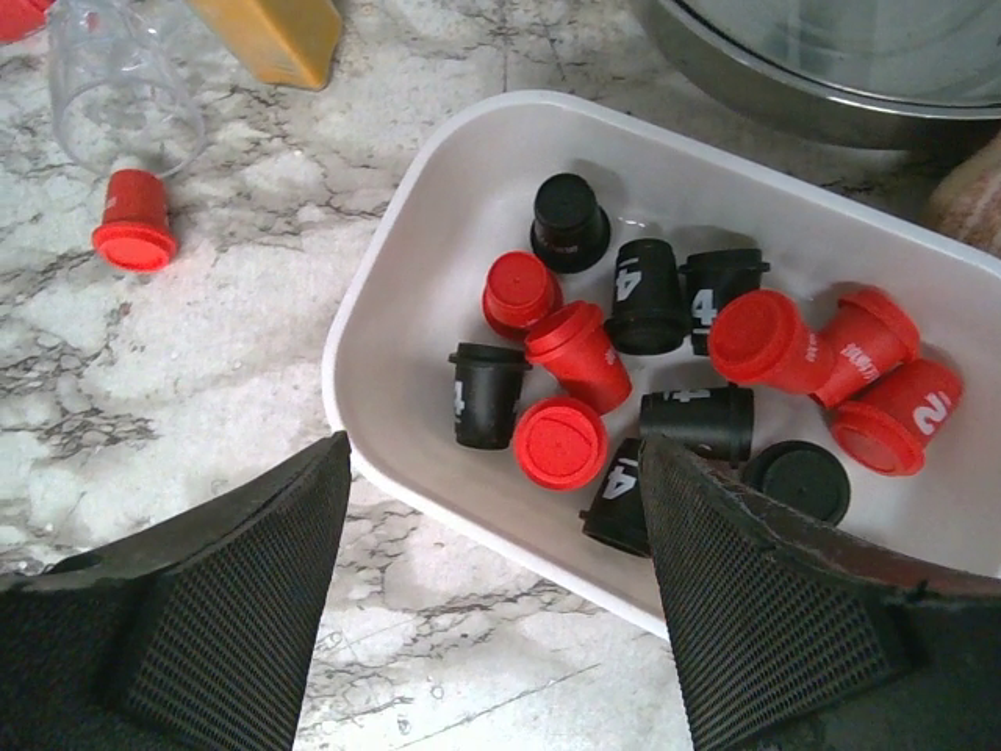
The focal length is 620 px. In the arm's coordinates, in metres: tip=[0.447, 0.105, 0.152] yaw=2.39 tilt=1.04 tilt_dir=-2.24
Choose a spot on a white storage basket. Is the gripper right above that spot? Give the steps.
White storage basket: pixel (393, 299)
Where the gripper would land: (523, 462)
Error right in the picture ≈ -0.054 m
Error up in the picture ≈ 0.067 m
Picture right, in the arm's axes = (cos(yaw), sin(yaw)) = (cos(2.39), sin(2.39)) = (-0.731, 0.683)
Picture up, in the arm's axes = (-sin(yaw), cos(yaw)) = (-0.683, -0.731)
Move = error right · picture right + error up · picture up = -0.054 · (-0.731, 0.683) + 0.067 · (-0.683, -0.731) = (-0.006, -0.086) m
New position = tip + move = (0.447, 0.105) + (-0.006, -0.086) = (0.441, 0.019) m
Length of the move = √((-0.006)² + (-0.086)²) = 0.086 m
Lined up (within 0.02 m)? 0.086 ≥ 0.02, so no
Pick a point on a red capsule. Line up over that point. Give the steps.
Red capsule: pixel (133, 224)
Where the gripper would land: (523, 462)
Error right in the picture ≈ -0.186 m
Error up in the picture ≈ 0.112 m
Picture right, in the arm's axes = (cos(yaw), sin(yaw)) = (cos(2.39), sin(2.39)) = (-0.731, 0.683)
Picture up, in the arm's axes = (-sin(yaw), cos(yaw)) = (-0.683, -0.731)
Move = error right · picture right + error up · picture up = -0.186 · (-0.731, 0.683) + 0.112 · (-0.683, -0.731) = (0.059, -0.209) m
New position = tip + move = (0.447, 0.105) + (0.059, -0.209) = (0.506, -0.104) m
Length of the move = √(0.059² + (-0.209)²) = 0.217 m
Lined up to begin with (within 0.02 m)? 0.217 ≥ 0.02, so no
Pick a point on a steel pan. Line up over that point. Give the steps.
Steel pan: pixel (829, 64)
Where the gripper would land: (523, 462)
Error right in the picture ≈ 0.139 m
Error up in the picture ≈ 0.182 m
Picture right, in the arm's axes = (cos(yaw), sin(yaw)) = (cos(2.39), sin(2.39)) = (-0.731, 0.683)
Picture up, in the arm's axes = (-sin(yaw), cos(yaw)) = (-0.683, -0.731)
Move = error right · picture right + error up · picture up = 0.139 · (-0.731, 0.683) + 0.182 · (-0.683, -0.731) = (-0.226, -0.038) m
New position = tip + move = (0.447, 0.105) + (-0.226, -0.038) = (0.221, 0.067) m
Length of the move = √((-0.226)² + (-0.038)²) = 0.229 m
Lined up to begin with (within 0.02 m)? 0.229 ≥ 0.02, so no
